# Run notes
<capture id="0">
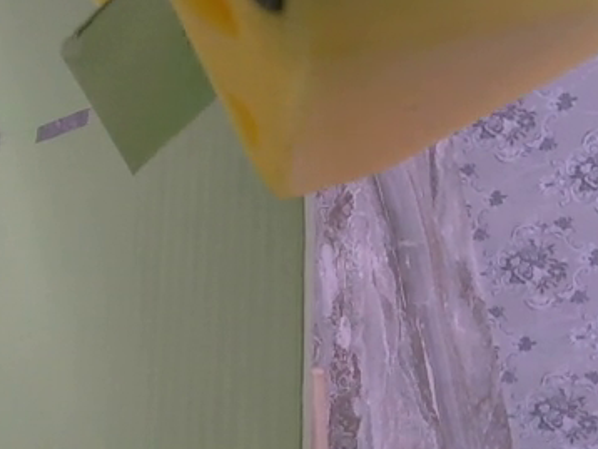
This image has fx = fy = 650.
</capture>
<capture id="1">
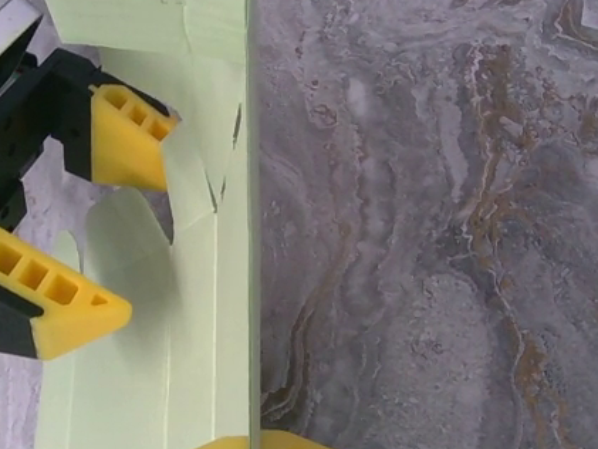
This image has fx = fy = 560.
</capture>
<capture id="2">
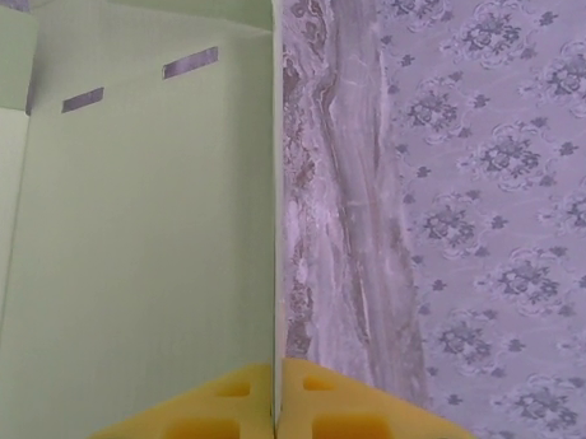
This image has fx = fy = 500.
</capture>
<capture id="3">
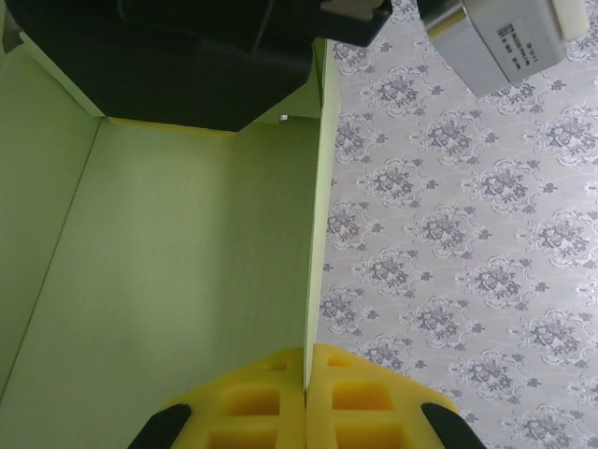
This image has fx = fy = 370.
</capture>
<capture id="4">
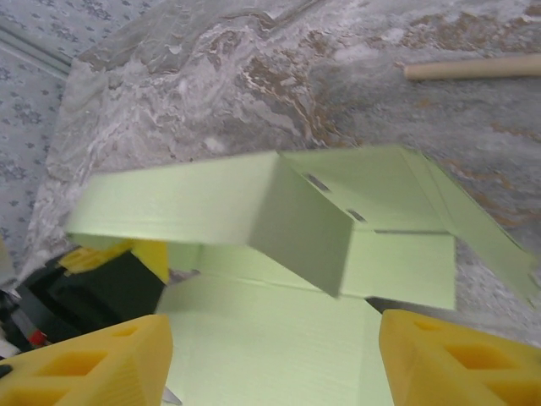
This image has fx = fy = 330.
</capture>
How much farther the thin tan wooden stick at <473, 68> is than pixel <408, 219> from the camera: 0.047 m.
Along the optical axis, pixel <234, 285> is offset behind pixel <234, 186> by 0.131 m.
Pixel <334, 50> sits 0.278 m from the camera.
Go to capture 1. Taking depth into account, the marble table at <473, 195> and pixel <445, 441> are 0.136 m apart.
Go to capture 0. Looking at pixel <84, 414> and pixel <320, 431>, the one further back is pixel <320, 431>.
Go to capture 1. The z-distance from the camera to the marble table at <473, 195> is 0.326 m.
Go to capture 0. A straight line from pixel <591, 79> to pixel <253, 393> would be 0.435 m long.
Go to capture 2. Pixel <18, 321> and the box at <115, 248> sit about 0.040 m from each other.
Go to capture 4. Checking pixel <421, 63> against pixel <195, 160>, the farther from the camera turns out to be pixel <195, 160>.
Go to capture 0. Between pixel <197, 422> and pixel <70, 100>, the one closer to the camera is pixel <197, 422>.
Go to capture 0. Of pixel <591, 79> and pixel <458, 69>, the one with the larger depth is pixel <591, 79>.
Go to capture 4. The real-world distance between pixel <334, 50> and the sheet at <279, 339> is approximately 0.233 m.
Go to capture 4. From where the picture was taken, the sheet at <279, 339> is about 0.217 m away.
